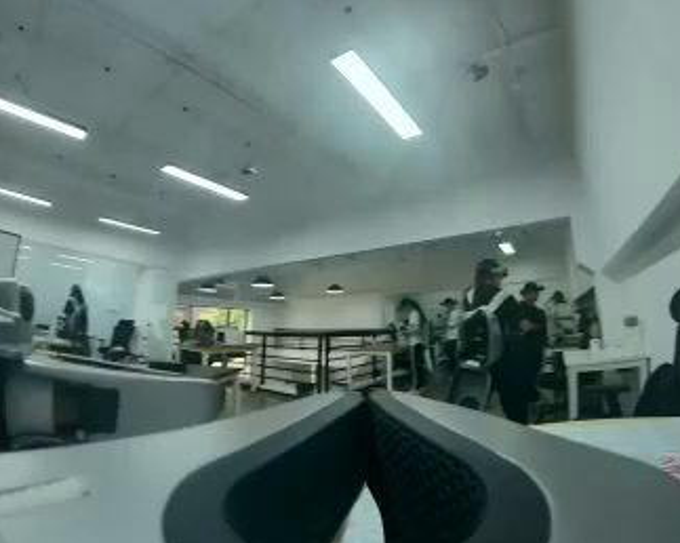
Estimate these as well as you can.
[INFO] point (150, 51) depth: 2.46 metres
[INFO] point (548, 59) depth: 1.96 metres
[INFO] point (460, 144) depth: 3.59 metres
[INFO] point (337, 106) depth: 3.19 metres
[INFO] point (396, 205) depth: 4.24 metres
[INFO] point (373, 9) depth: 1.92 metres
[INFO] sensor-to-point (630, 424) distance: 0.68 metres
